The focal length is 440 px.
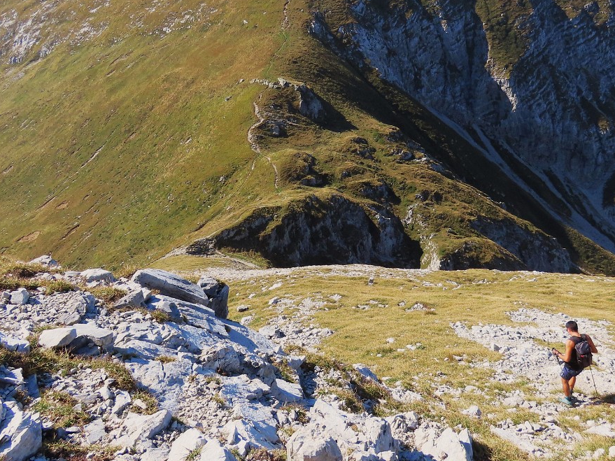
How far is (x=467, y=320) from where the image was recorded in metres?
28.7

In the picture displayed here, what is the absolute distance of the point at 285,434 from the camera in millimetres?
12090

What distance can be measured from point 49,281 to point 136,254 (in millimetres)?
53073

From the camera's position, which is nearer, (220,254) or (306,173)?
(220,254)

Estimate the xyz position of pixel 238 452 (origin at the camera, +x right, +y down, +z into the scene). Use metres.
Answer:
(-1.49, 4.88, 10.48)

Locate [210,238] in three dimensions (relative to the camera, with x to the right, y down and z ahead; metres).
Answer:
(-11.67, 0.80, 55.64)

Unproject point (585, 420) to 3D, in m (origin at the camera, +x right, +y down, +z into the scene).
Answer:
(9.65, 6.51, 15.45)

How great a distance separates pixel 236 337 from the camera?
18.8m

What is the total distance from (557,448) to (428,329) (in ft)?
44.2

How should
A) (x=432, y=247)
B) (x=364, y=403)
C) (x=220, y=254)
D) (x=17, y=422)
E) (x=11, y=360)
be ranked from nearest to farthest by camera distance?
1. (x=17, y=422)
2. (x=11, y=360)
3. (x=364, y=403)
4. (x=220, y=254)
5. (x=432, y=247)

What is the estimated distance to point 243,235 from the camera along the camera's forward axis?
56751 millimetres

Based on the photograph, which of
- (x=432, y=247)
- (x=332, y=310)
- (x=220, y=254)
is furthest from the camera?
(x=432, y=247)

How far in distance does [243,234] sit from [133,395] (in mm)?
44997

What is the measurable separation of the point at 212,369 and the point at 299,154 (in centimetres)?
6067

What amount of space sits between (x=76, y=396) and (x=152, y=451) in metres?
2.95

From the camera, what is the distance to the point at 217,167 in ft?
249

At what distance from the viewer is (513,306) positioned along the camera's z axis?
103 feet

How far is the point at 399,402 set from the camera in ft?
52.6

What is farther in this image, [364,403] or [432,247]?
[432,247]

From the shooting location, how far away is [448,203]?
249 ft

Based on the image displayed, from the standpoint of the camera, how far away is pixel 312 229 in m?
61.0

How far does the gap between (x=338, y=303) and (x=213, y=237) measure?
26.1 meters

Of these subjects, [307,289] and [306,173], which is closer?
[307,289]
